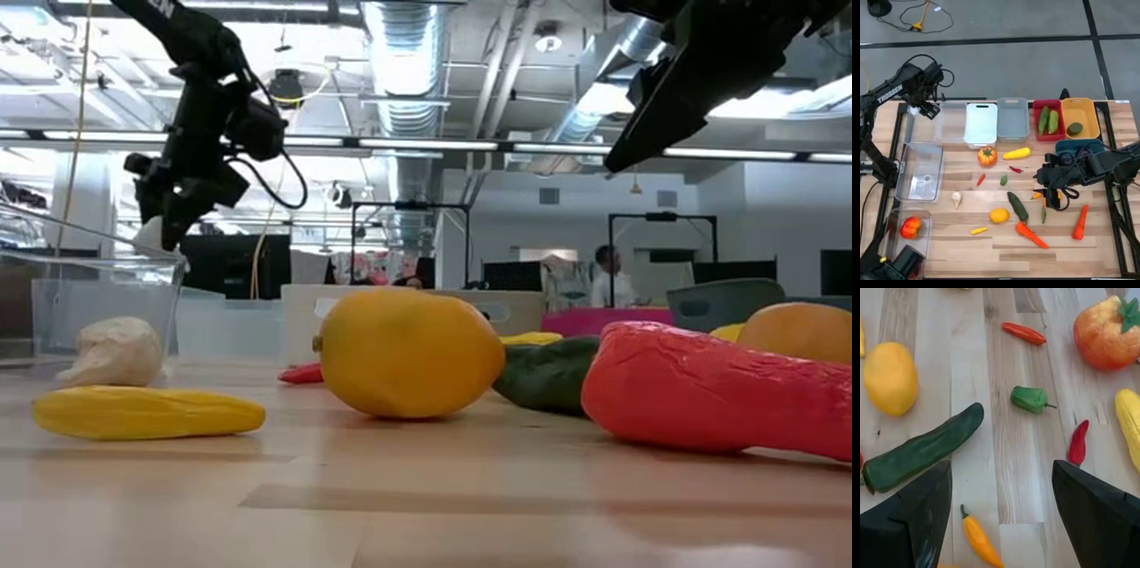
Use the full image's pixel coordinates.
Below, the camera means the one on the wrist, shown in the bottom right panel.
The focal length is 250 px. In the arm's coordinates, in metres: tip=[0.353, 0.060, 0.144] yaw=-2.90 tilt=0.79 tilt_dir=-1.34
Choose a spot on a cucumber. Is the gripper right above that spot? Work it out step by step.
Cucumber: pixel (925, 449)
Where the gripper would land: (988, 512)
Error right in the picture ≈ -0.058 m
Error up in the picture ≈ 0.050 m
Picture right, in the arm's axes = (cos(yaw), sin(yaw)) = (cos(-2.90), sin(-2.90)) = (-0.971, -0.239)
Picture up, in the arm's axes = (-sin(yaw), cos(yaw)) = (0.239, -0.971)
Move = error right × picture right + error up × picture up = -0.058 × (-0.971, -0.239) + 0.050 × (0.239, -0.971) = (0.068, -0.035) m
New position = tip + move = (0.353, 0.060) + (0.068, -0.035) = (0.421, 0.025) m
Length of the move = √(0.068² + (-0.035)²) = 0.076 m
Lined up (within 0.02 m)? 0.076 ≥ 0.02, so no
